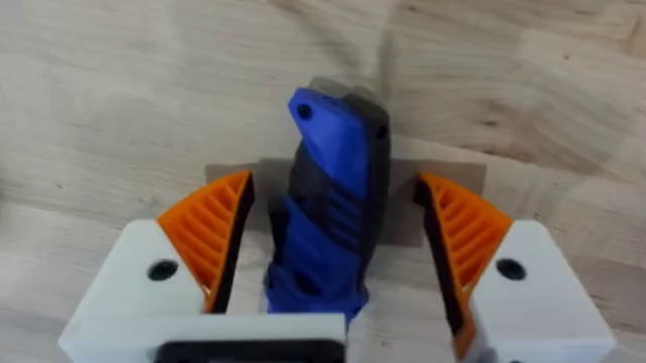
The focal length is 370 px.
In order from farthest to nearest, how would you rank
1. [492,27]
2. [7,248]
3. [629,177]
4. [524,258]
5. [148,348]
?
1. [7,248]
2. [629,177]
3. [492,27]
4. [524,258]
5. [148,348]

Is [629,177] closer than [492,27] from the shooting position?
No

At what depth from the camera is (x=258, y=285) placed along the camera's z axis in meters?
0.23

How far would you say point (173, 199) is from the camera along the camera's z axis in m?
0.21

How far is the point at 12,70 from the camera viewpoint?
18.6cm

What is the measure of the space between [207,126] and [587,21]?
7.07 inches

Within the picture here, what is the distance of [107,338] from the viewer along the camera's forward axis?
9.6 cm

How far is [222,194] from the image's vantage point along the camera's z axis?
6.90 inches

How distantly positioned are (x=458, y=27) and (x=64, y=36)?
18.4cm

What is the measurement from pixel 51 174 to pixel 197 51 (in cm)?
11.7

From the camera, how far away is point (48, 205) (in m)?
0.22

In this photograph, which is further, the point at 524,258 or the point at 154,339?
the point at 524,258

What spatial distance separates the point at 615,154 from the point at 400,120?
105 mm

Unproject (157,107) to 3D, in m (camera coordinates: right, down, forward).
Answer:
(-0.086, -0.035, 0.188)

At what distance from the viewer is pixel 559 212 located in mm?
193

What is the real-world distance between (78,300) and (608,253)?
32.9 centimetres

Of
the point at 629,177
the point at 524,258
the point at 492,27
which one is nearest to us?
the point at 524,258

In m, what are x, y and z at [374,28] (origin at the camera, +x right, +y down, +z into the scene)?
(0.021, -0.066, 0.164)

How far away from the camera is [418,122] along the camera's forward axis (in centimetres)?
18.0

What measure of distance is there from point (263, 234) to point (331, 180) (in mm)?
61

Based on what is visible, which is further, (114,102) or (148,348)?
(114,102)

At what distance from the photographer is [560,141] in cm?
17.8

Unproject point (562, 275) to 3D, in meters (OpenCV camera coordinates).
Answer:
(0.077, 0.033, 0.120)
